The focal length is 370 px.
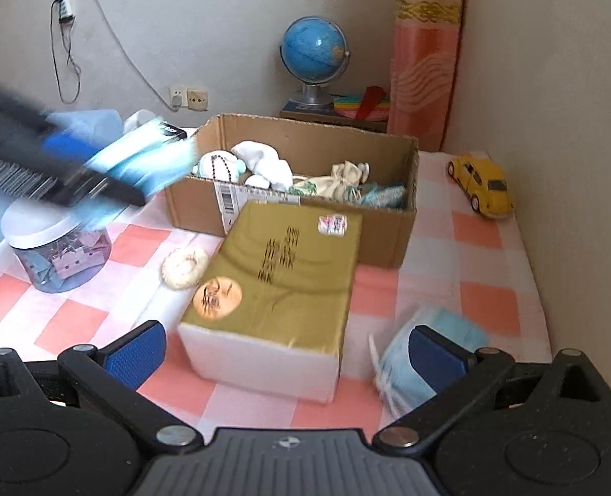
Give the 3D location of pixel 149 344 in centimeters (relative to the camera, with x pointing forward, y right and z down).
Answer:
(11.5, -5.1, 3.2)

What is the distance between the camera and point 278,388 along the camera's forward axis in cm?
22.7

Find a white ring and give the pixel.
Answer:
(185,264)

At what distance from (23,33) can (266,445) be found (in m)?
2.073

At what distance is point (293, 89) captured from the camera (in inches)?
50.12

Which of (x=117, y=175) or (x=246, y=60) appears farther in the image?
(x=246, y=60)

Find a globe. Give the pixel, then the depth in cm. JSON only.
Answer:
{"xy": [314, 49], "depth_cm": 98.5}

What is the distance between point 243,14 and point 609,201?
127.0 centimetres

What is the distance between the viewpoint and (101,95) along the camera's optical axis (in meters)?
1.409

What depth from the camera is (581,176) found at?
25.3cm

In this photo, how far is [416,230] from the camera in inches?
14.65

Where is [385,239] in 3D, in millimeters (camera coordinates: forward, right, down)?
(306, 65, -7)

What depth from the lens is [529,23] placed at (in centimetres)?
34.7

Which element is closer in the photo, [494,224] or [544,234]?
[544,234]

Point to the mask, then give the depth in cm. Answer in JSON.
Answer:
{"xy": [149, 168], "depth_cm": 19.6}

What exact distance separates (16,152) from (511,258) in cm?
39.6

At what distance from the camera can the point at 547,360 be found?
250 millimetres

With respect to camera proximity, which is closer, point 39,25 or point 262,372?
point 262,372

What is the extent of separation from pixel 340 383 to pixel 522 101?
1.308 feet

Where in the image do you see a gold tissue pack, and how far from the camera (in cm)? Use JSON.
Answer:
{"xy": [281, 277], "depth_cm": 23.6}

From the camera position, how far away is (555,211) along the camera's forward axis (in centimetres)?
30.0

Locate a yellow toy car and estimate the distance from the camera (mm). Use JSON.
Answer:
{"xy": [481, 186], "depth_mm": 389}

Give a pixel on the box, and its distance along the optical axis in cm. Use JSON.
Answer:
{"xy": [383, 226], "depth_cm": 29.7}
